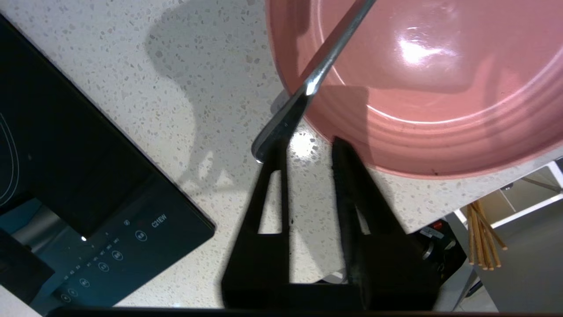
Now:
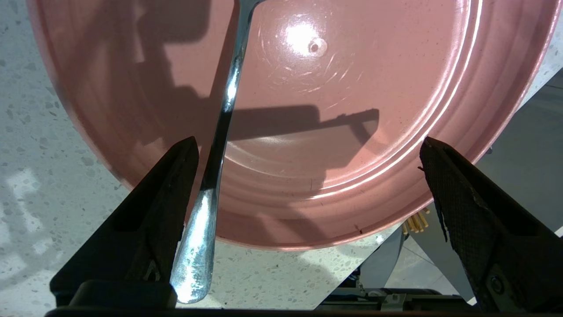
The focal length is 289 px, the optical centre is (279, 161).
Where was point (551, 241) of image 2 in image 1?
on the gripper
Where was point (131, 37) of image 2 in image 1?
out of view
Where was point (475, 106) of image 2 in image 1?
out of view
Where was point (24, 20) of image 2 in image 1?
out of view
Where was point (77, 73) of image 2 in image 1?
out of view
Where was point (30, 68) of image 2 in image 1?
out of view
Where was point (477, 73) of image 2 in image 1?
out of view
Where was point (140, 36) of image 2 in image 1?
out of view
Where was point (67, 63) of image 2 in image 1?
out of view
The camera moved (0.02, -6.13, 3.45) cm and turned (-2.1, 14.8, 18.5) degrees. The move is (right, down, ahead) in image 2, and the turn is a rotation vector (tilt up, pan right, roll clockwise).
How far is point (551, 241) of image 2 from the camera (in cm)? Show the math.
Same point in image 1: it moves with the camera, so can't triangulate
Estimated depth ≈ 7.2 cm
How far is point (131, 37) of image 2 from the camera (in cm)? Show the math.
Same point in image 1: out of view, so can't triangulate
Estimated depth ≈ 11.7 cm
